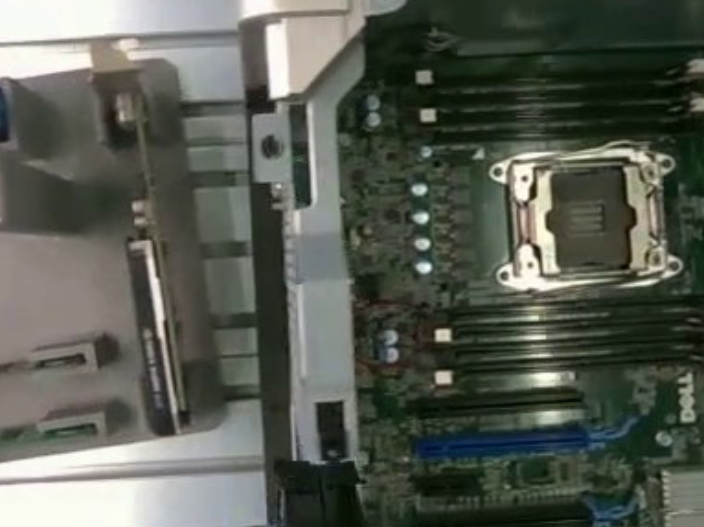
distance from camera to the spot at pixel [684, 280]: 41.3 centimetres
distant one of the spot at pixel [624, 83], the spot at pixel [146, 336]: the spot at pixel [624, 83]
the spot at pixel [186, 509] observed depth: 40.0 centimetres
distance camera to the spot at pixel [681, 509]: 40.7 centimetres
